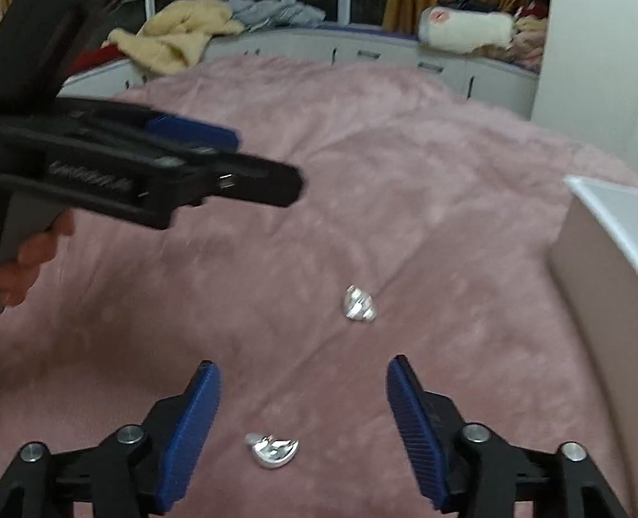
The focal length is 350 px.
<question>Which is nearest the camera out of the point at x=300, y=350 and the point at x=417, y=294?</question>
<answer>The point at x=300, y=350</answer>
<question>What distance is there between the point at x=417, y=294 and the point at x=291, y=379?</question>
<answer>Around 0.118 m</answer>
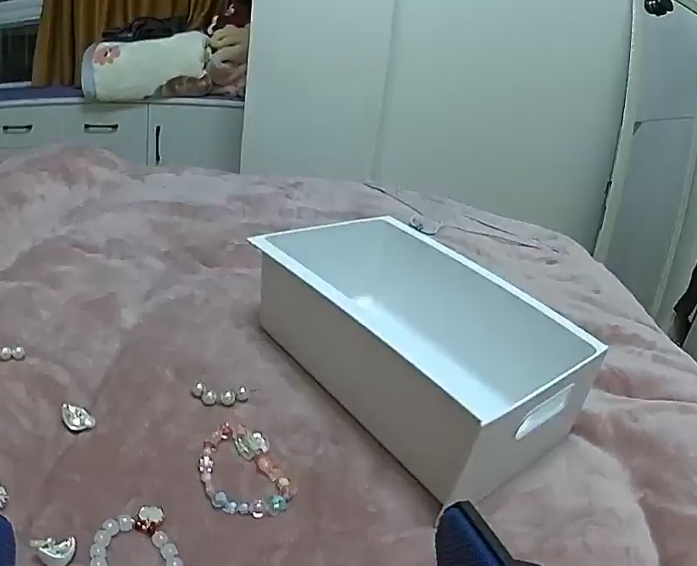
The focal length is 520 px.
<question>Which is nearest the camera out of the point at x=570, y=24 and the point at x=604, y=252?</question>
<answer>The point at x=570, y=24</answer>
<question>What distance is there between the point at x=53, y=271 and the point at x=116, y=327?</question>
<answer>Around 0.120 m</answer>
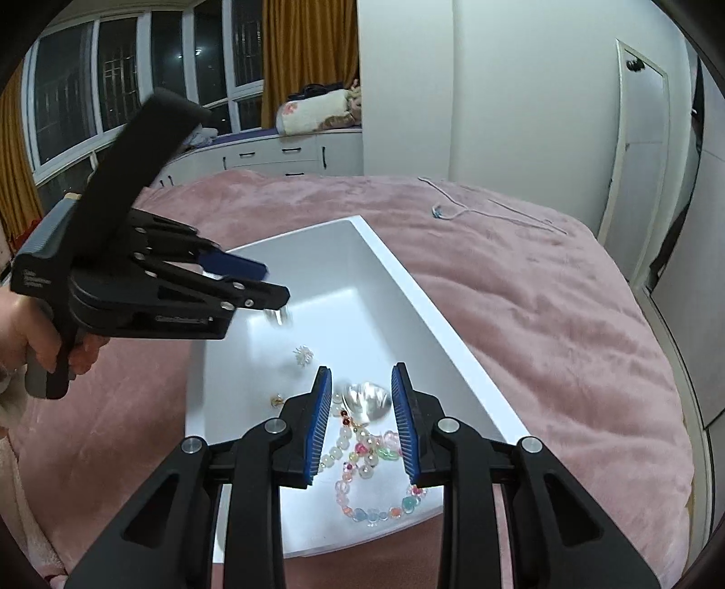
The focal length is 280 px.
<question>Which is nearest the camera out of the point at x=467, y=320 and the point at x=567, y=243?</question>
<answer>The point at x=467, y=320</answer>
<question>What distance is there between the point at x=305, y=125 and the point at x=403, y=476?</question>
<answer>Around 1.662 m</answer>
